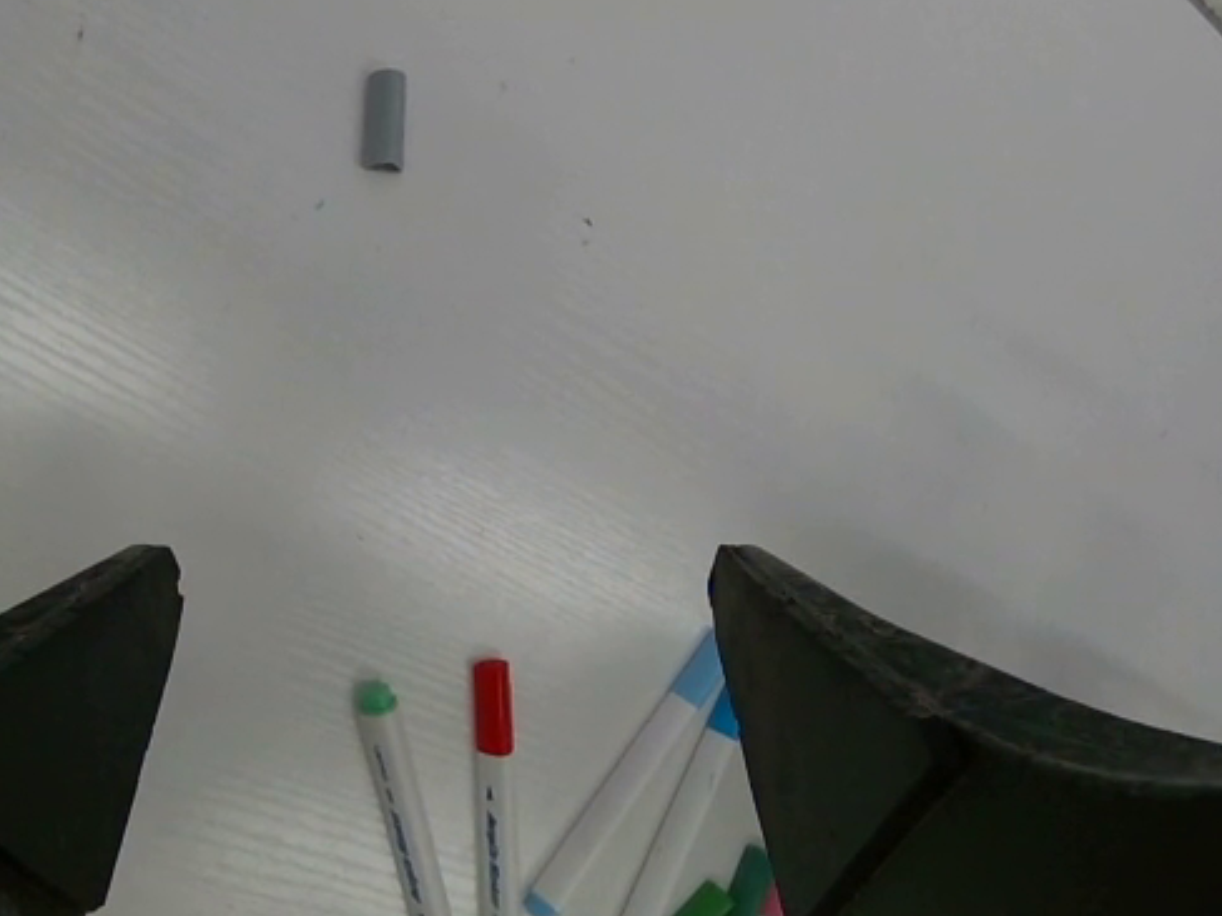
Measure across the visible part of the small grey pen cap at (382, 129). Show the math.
True span ≈ 3.1 cm
Edge pixels: (381, 170), (386, 69)
Apparent span = √((386 − 381)² + (170 − 69)²) = 101 px
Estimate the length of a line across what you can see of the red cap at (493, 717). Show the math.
True span ≈ 3.1 cm
Edge pixels: (490, 660), (495, 753)
Apparent span = √((495 − 490)² + (753 − 660)²) = 93 px
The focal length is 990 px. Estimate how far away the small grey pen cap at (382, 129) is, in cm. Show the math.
Distance = focal length × true span / apparent span = 990 × 3.1 / 101 = 30.4 cm
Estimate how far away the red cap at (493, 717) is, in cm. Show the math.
Distance = focal length × true span / apparent span = 990 × 3.1 / 93 = 33.0 cm
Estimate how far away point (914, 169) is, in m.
0.401
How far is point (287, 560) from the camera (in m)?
0.304
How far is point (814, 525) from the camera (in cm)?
38.4
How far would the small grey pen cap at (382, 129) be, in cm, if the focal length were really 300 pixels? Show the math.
Distance = focal length × true span / apparent span = 300 × 3.1 / 101 = 9.2 cm
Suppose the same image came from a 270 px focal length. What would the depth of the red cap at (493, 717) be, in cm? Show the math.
Distance = focal length × true span / apparent span = 270 × 3.1 / 93 = 9.0 cm
